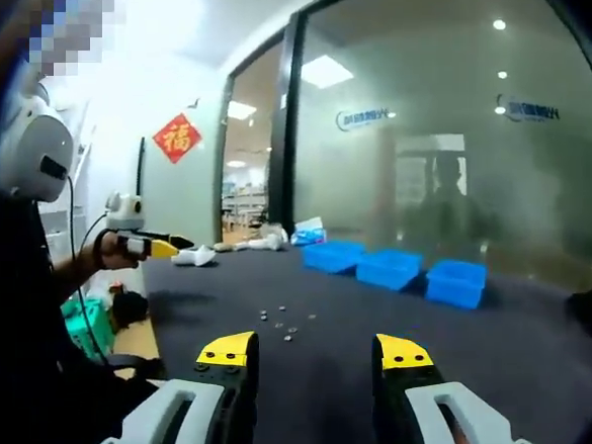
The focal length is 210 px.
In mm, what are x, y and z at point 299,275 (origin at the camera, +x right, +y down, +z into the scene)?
(6, 129, 505)

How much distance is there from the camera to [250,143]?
1.48 meters

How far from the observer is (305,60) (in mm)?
960

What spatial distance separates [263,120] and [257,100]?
23.3 cm

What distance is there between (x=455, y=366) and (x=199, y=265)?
0.60 meters

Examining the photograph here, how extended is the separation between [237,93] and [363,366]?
2087 millimetres

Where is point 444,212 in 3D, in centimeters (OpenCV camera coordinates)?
(44.9, -3.5, 53.9)

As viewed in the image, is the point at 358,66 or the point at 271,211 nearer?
the point at 358,66

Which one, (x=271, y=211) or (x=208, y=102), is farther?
(x=208, y=102)

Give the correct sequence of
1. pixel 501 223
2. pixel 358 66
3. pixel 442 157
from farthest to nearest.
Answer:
pixel 358 66 > pixel 442 157 > pixel 501 223

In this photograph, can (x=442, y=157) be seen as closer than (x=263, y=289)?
No

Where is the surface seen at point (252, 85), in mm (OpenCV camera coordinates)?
(-379, -1115, 1471)

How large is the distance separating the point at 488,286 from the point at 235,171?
1727 mm

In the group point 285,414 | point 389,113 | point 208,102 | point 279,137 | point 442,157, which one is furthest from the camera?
point 208,102

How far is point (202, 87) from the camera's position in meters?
1.55

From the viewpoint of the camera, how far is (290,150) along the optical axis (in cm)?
104.5

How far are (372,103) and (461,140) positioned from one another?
1.207 ft

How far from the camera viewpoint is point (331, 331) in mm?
260

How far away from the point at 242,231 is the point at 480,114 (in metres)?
1.63

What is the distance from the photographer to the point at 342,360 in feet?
0.64

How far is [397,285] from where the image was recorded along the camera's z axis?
0.39 m

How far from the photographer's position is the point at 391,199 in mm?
681

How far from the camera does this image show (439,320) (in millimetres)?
253
